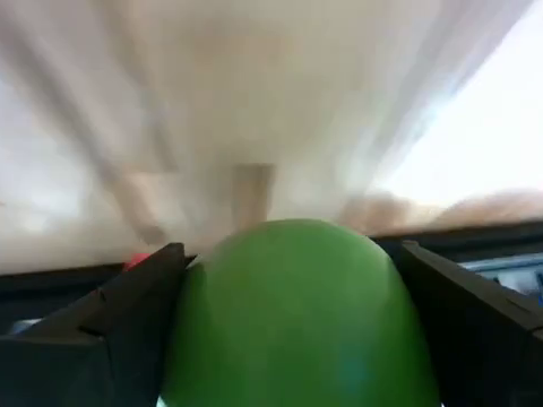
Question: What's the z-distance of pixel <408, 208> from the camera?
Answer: Its depth is about 175 mm.

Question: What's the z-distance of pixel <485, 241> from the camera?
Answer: Its depth is about 217 mm.

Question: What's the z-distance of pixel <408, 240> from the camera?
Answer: Its depth is about 217 mm.

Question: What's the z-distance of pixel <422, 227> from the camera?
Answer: Its depth is about 205 mm.

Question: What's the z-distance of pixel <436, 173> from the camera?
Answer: Its depth is about 144 mm.

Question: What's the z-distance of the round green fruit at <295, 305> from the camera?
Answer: Its depth is about 76 mm.

